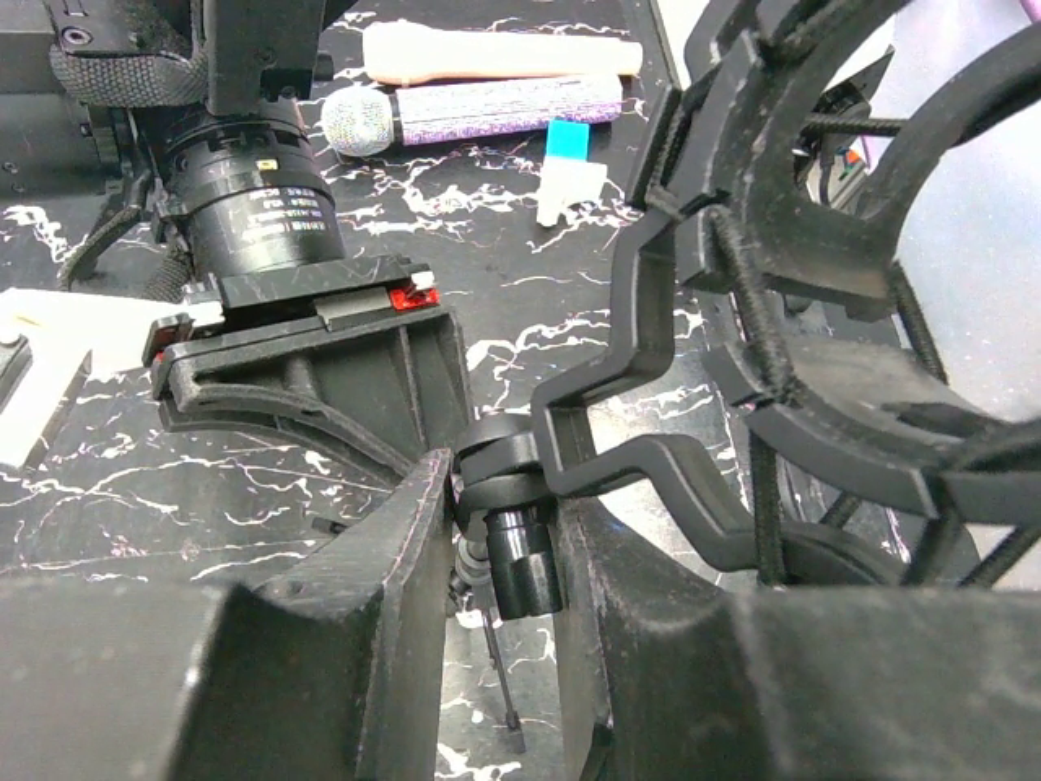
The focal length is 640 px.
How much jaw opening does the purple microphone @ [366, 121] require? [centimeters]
about 4.0 centimeters
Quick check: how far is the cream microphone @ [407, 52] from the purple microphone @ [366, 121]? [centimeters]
about 8.2 centimeters
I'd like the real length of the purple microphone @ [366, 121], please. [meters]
about 0.239 meters
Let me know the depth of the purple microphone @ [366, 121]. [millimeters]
about 475 millimeters
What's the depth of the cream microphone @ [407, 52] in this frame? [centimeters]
about 51.0 centimeters
